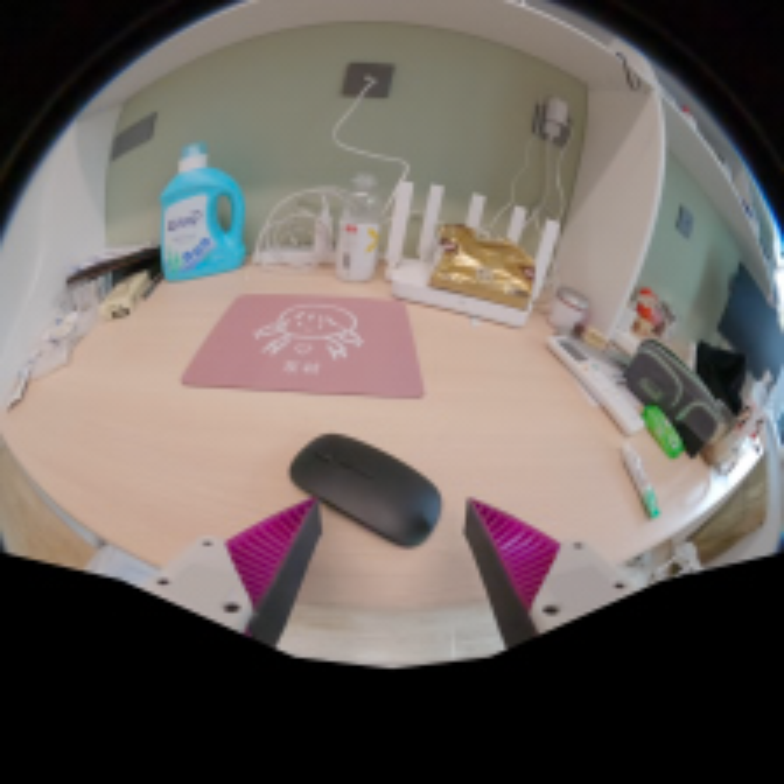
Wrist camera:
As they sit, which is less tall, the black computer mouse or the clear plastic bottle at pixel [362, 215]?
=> The black computer mouse.
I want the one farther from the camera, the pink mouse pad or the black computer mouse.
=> The pink mouse pad.
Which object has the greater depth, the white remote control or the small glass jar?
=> The small glass jar.
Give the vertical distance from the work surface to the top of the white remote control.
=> 2.1 cm.
